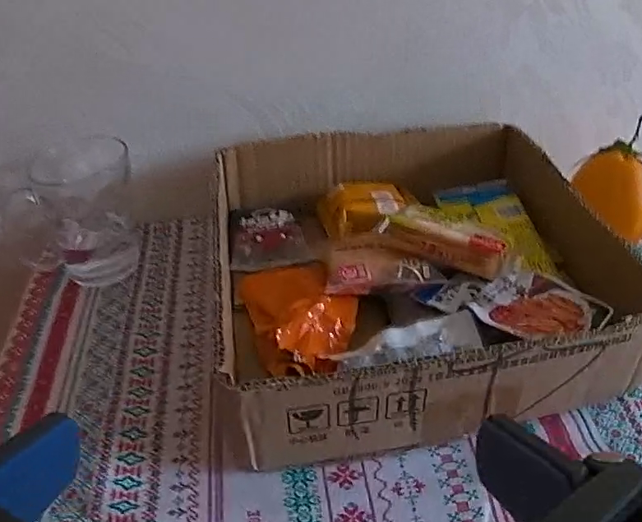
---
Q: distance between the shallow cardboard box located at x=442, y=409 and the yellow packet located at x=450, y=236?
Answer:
Approximately 123 mm.
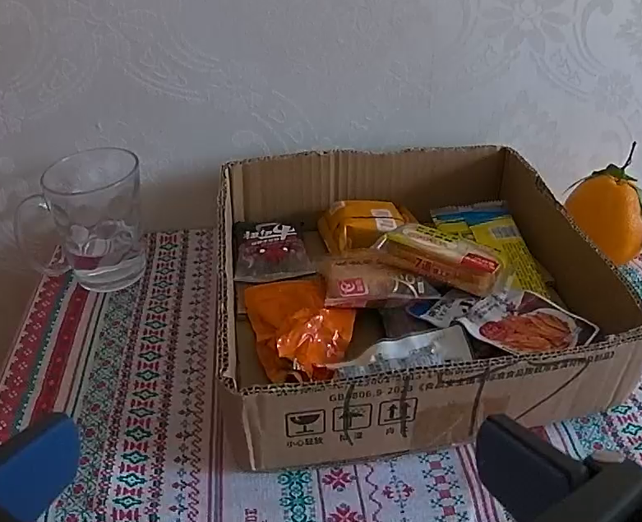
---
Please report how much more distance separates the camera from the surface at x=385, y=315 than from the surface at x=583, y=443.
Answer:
Approximately 61 mm.
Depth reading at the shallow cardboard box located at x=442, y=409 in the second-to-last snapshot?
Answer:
Approximately 304 mm.
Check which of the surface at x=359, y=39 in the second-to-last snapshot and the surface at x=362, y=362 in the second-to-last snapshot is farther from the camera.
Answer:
The surface at x=359, y=39 in the second-to-last snapshot.
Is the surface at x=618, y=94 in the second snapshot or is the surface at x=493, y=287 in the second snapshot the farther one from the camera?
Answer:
The surface at x=618, y=94 in the second snapshot.
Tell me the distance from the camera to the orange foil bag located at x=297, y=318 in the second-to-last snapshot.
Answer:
Approximately 361 mm.
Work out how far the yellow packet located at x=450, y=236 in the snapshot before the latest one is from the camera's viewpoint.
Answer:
Approximately 384 mm.
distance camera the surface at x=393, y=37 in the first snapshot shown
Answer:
Approximately 466 mm.
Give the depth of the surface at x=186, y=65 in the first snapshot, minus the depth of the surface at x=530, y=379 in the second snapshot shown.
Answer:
136 mm.
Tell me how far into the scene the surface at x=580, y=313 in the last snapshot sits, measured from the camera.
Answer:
Approximately 414 mm.
